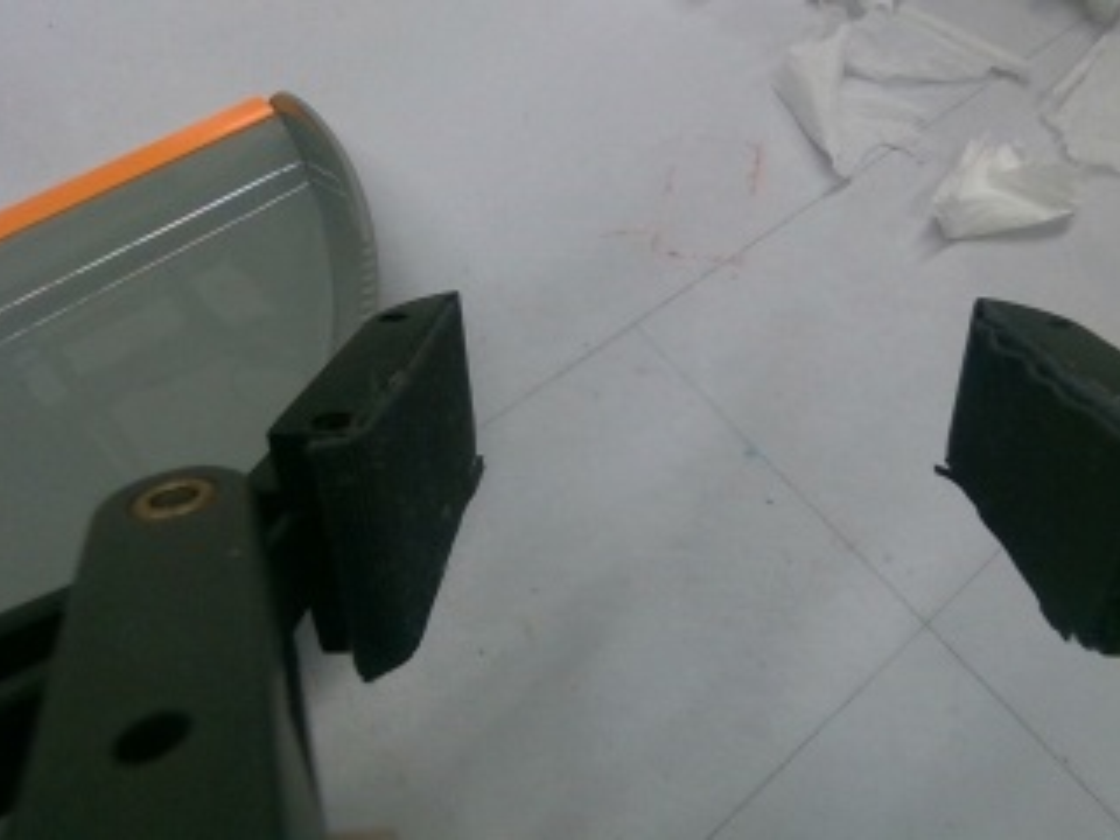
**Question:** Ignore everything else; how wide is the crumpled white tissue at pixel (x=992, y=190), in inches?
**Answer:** The crumpled white tissue at pixel (x=992, y=190) is approximately 1.4 inches in width.

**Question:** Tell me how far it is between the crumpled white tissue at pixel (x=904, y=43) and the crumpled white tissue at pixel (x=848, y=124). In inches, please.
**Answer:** The vector from the crumpled white tissue at pixel (x=904, y=43) to the crumpled white tissue at pixel (x=848, y=124) has a length of 1.5 inches.

